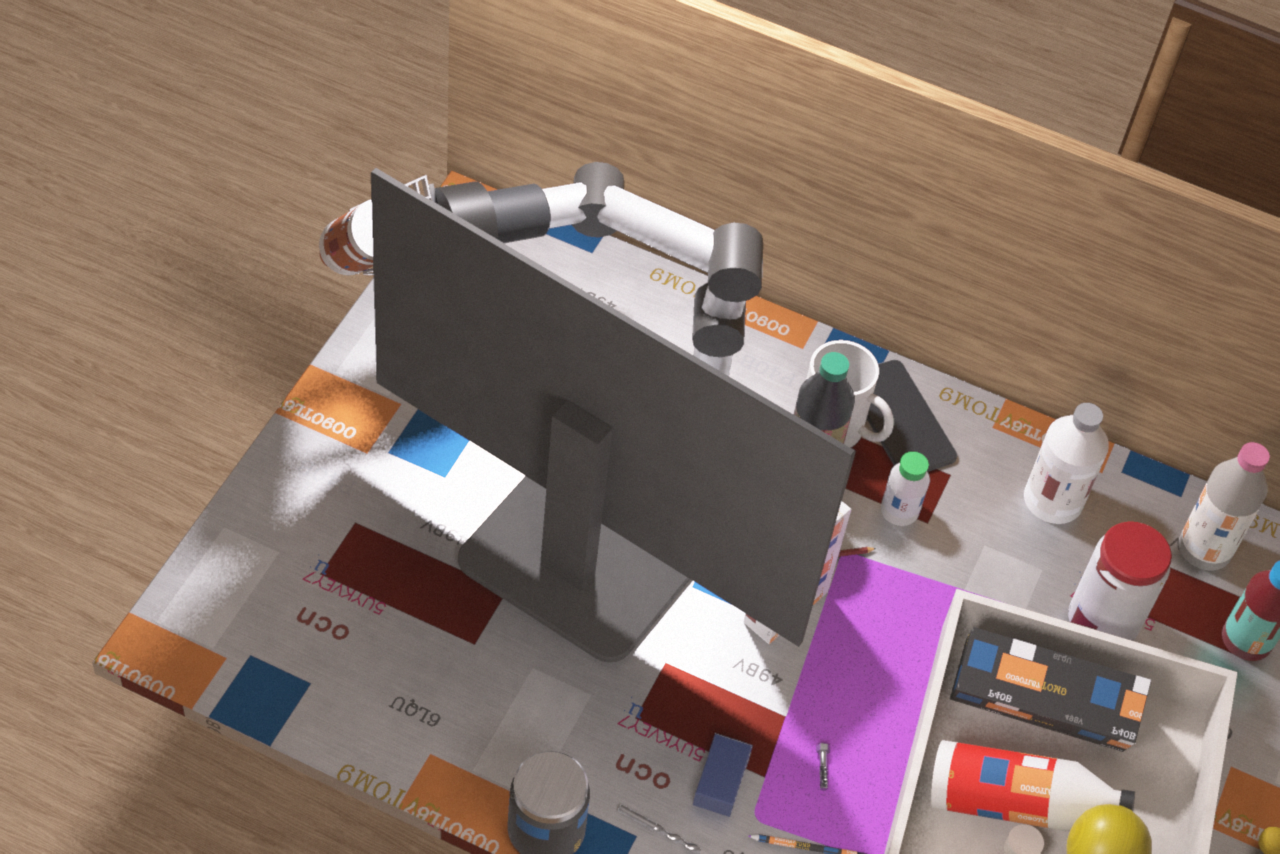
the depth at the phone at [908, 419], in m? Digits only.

2.51

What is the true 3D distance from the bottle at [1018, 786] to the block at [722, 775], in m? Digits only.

0.29

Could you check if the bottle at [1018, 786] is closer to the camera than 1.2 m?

nope

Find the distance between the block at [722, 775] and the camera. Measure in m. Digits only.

2.20

